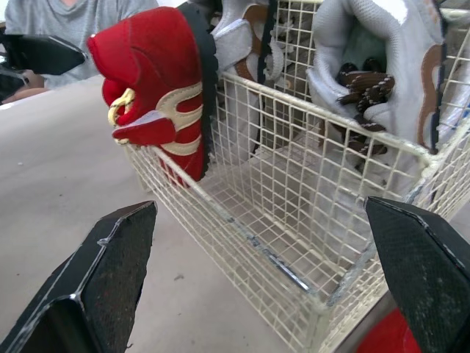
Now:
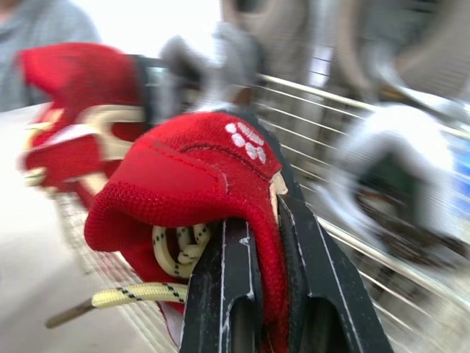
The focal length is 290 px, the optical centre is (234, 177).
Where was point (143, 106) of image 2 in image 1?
hidden
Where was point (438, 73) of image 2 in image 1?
out of view
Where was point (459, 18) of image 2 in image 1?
out of view
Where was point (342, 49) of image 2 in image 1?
out of view
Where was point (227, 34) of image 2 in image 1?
out of view
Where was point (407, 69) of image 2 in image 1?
out of view
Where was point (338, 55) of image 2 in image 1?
out of view
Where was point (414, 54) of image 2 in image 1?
out of view
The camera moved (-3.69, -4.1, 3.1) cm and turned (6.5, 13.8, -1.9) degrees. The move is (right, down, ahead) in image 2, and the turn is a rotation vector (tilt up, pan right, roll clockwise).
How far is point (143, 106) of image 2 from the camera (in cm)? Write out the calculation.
Same point in image 1: hidden, so can't triangulate
Depth by eye: about 16.4 cm
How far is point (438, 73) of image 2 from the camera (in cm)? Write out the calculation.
Same point in image 1: out of view, so can't triangulate
Depth by eye: about 14.5 cm
